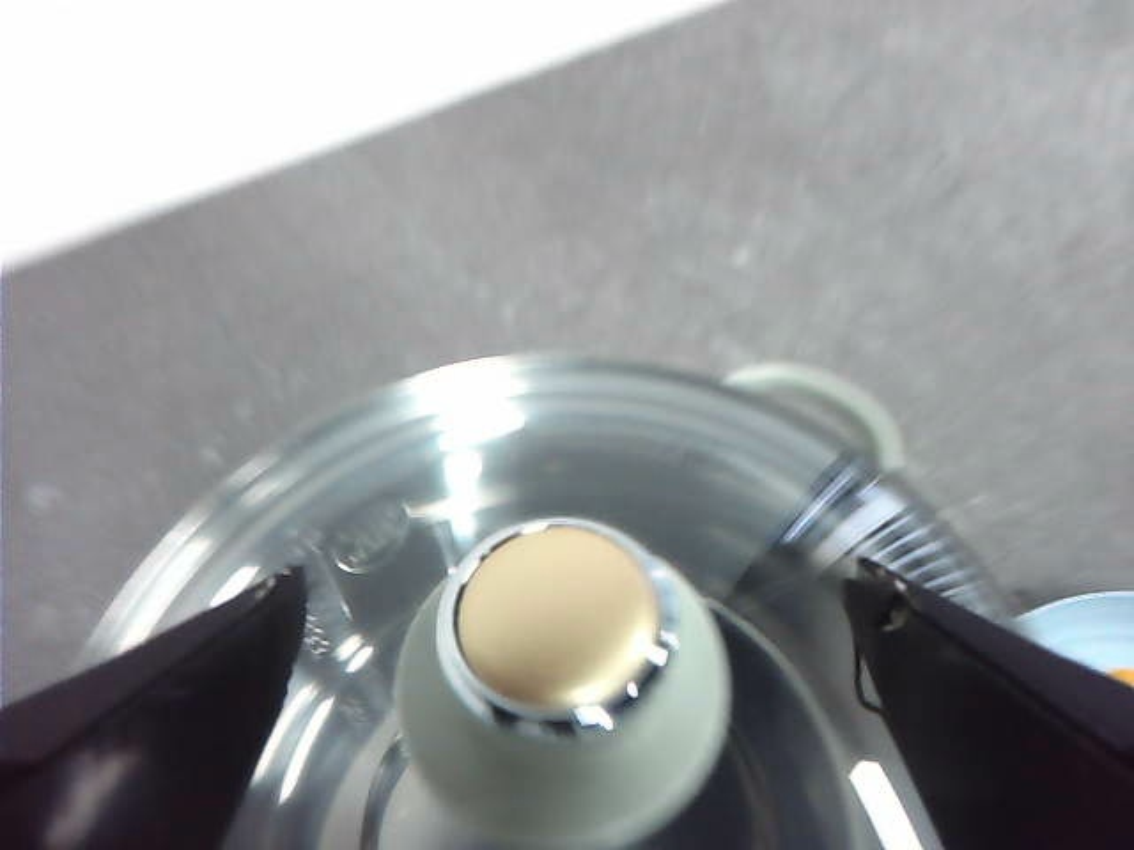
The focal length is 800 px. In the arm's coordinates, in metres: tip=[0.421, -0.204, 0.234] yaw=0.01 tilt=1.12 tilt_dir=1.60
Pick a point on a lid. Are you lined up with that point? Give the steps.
Lid: pixel (458, 452)
Where the gripper would land if lowered straight down: (584, 656)
Offset right in the picture: about -0.042 m
Offset up in the picture: about 0.095 m
Picture right, in the arm's axes = (cos(yaw), sin(yaw)) = (cos(0.01), sin(0.01)) = (1.000, 0.010)
Picture up, in the arm's axes = (-sin(yaw), cos(yaw)) = (-0.010, 1.000)
Move = offset right * picture right + offset up * picture up = -0.042 * (1.000, 0.010) + 0.095 * (-0.010, 1.000) = (-0.043, 0.095) m
New position = tip + move = (0.421, -0.204) + (-0.043, 0.095) = (0.378, -0.109) m
Length of the move = sqrt((-0.043)^2 + 0.095^2) = 0.104 m
Lined up (within 0.02 m)? 0.104 >= 0.02, so no
